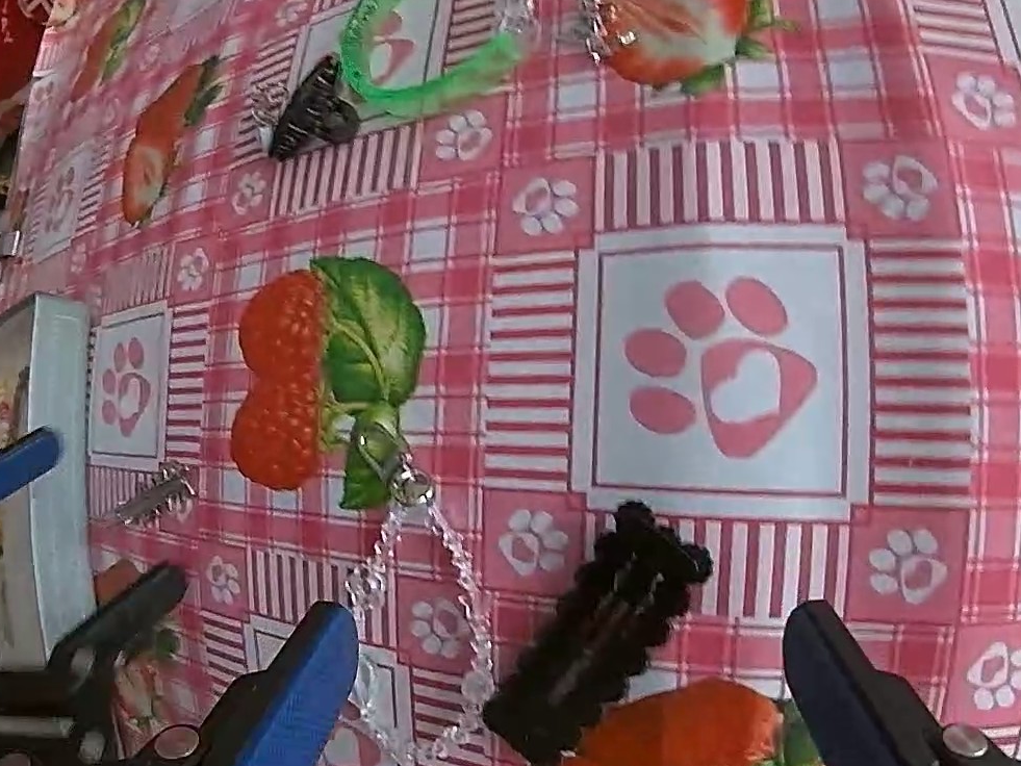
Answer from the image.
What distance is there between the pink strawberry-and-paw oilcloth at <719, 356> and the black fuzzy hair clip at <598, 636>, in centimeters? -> Approximately 7.7 cm.
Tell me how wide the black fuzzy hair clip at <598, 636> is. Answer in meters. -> Approximately 0.028 m.
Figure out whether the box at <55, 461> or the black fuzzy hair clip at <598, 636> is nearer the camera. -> The black fuzzy hair clip.
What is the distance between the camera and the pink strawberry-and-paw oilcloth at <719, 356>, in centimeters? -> Approximately 15.6 cm.
